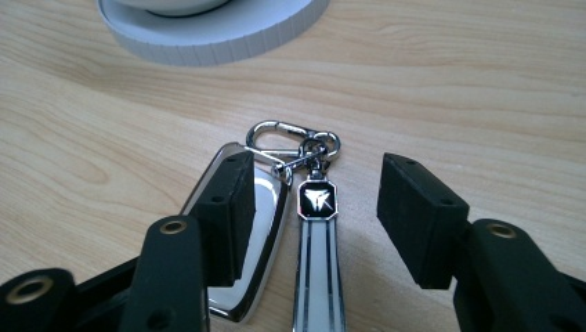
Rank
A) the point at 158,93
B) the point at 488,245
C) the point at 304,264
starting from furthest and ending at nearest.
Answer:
1. the point at 158,93
2. the point at 304,264
3. the point at 488,245

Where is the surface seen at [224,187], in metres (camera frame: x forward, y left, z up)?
(0.079, 0.018, -0.006)

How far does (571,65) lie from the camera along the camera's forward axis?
0.540ft

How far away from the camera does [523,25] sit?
184 mm

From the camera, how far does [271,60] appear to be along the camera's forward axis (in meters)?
0.182

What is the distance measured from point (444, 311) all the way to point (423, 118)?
3.55 inches

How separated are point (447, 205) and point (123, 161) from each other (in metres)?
0.147

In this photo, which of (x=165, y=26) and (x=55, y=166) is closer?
(x=55, y=166)

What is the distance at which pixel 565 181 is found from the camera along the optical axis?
13.1 centimetres

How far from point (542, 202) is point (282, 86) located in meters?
0.135

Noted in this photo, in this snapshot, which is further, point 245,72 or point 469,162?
point 245,72

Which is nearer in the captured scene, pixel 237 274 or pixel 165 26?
pixel 237 274

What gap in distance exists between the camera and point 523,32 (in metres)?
0.181

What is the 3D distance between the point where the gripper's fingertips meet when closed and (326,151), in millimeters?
35

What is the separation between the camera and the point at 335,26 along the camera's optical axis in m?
0.195

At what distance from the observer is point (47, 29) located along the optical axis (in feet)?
0.710

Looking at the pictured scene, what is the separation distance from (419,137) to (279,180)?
0.236 feet

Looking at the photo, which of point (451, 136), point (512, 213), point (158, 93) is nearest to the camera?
point (512, 213)

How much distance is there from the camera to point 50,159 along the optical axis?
0.156 metres

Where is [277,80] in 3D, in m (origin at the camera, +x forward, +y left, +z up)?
(0.173, 0.009, 0.049)

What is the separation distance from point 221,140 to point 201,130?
14 millimetres

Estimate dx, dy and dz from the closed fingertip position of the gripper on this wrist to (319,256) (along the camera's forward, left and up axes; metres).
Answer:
(-0.016, 0.000, -0.023)

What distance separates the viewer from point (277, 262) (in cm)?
12.4

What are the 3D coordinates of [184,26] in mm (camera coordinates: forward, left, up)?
(183, 66, 85)

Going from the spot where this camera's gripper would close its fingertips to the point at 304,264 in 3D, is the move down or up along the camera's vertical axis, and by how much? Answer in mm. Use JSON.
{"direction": "down", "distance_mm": 25}

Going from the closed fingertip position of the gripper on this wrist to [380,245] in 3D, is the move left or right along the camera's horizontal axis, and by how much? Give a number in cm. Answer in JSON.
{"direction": "right", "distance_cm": 2.7}
